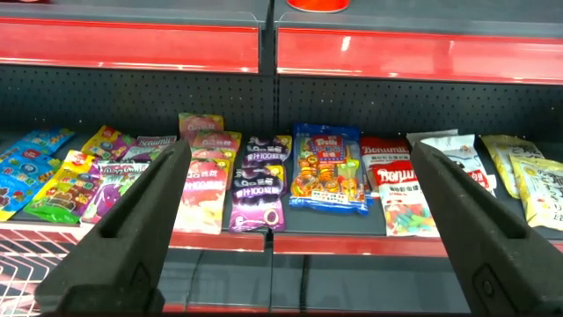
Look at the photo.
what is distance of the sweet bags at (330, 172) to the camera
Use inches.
24.3 inches.

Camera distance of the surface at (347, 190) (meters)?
0.591 meters.

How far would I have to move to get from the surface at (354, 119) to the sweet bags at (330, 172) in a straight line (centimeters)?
17.7 centimeters.

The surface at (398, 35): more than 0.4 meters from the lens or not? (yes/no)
No.

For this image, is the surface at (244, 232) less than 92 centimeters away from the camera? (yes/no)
Yes.

